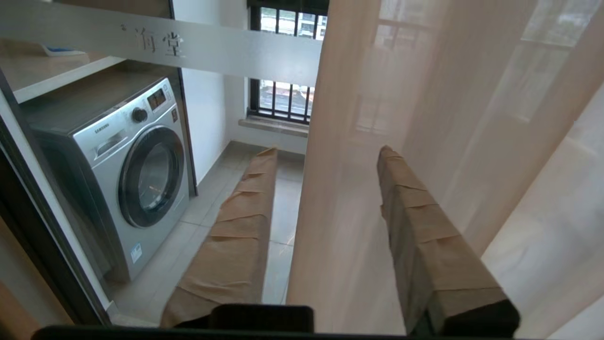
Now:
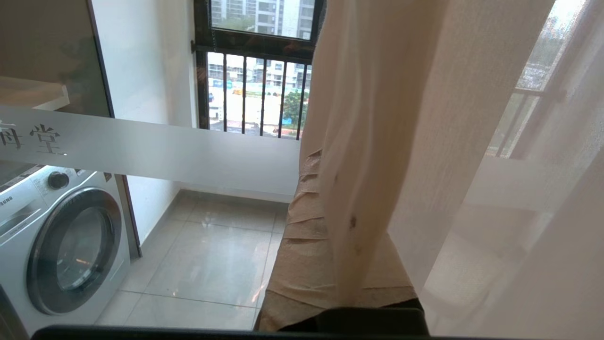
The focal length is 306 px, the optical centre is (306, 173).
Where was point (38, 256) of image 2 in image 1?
[125, 177]
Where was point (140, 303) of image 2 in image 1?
[198, 232]
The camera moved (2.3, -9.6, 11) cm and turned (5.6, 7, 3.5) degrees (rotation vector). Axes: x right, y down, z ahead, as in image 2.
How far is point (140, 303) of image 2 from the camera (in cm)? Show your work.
Match in image 1: (198, 232)
Lens distortion: small
Without the rotation = (198, 232) rotated by (-5.6, -7, -3.5) degrees = (155, 276)
Disparity in y = 276 − 303 = -27 px
Pixels from centre = 276 − 173 = 103 px
Depth = (focal length × move down − pixels from centre × move ahead) ÷ disparity = (306 × (-9.6) − 103 × 11) ÷ (-27) = (-2937.6 − 1133) ÷ (-27) = -4070.6 ÷ (-27) = 150.8 cm
